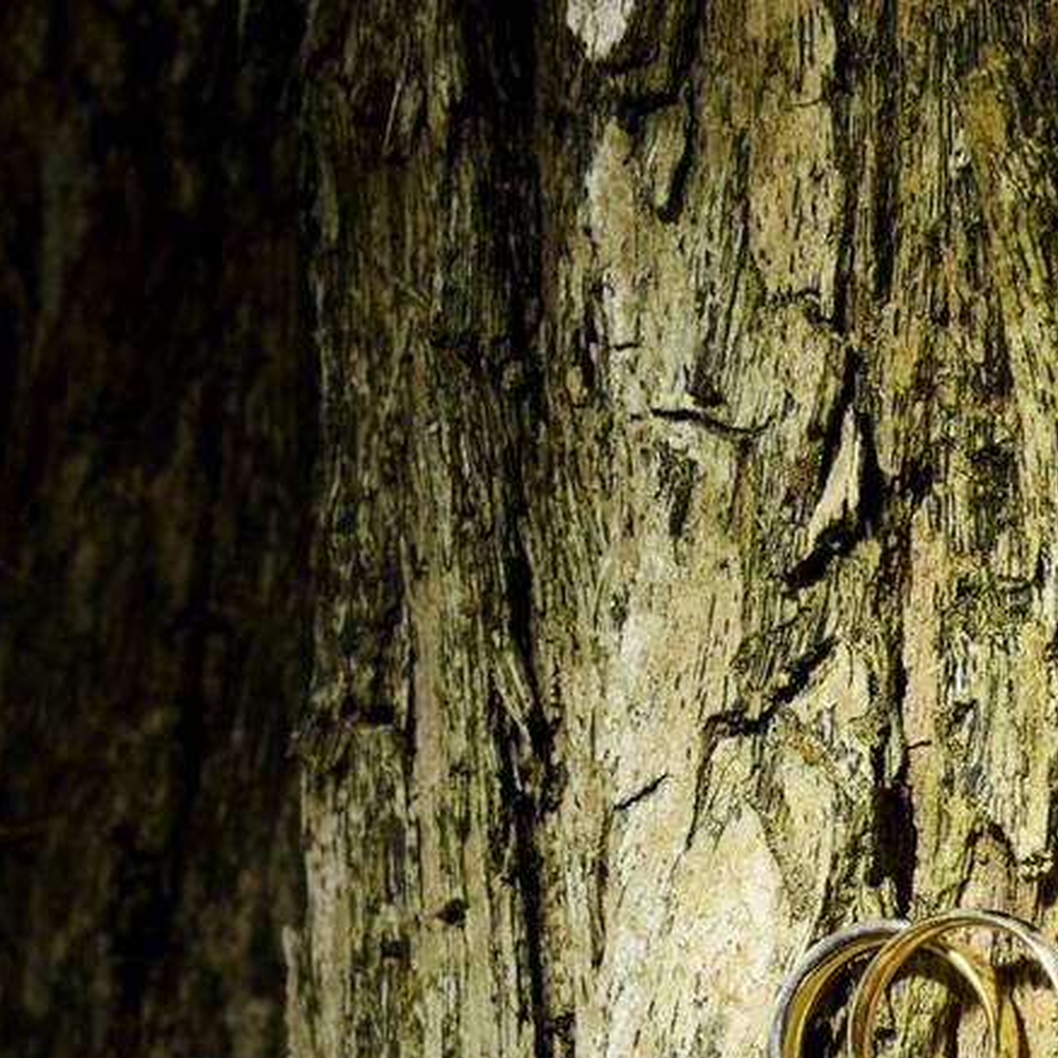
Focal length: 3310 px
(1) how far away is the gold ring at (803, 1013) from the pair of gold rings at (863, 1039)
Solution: Roughly 0.6 cm
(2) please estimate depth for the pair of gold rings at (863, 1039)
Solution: Roughly 28.9 cm
